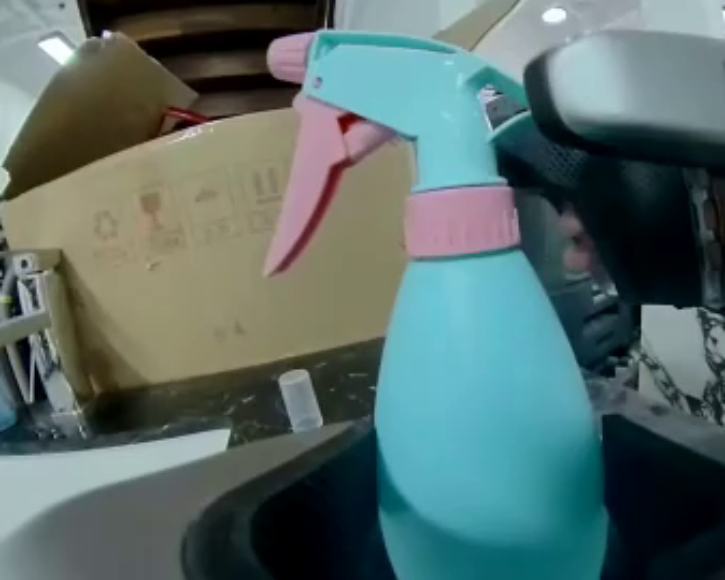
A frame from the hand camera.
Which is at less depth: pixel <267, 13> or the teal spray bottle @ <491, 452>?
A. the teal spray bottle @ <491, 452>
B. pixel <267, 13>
A
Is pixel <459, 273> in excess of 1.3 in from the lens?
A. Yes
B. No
A
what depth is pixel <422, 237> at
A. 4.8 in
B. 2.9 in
B
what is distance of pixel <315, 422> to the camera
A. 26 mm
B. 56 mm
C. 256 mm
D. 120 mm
C
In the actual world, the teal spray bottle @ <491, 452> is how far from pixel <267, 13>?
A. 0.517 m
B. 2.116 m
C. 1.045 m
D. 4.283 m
B
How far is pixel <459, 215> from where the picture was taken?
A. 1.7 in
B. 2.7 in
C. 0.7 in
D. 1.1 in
B
